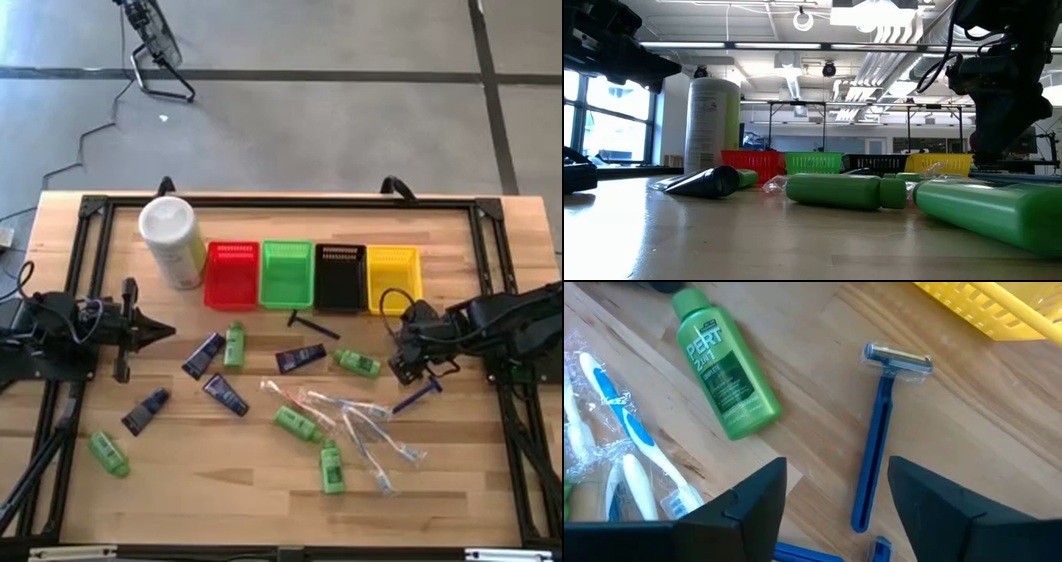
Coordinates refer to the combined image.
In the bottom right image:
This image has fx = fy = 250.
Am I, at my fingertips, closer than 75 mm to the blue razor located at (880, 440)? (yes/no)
yes
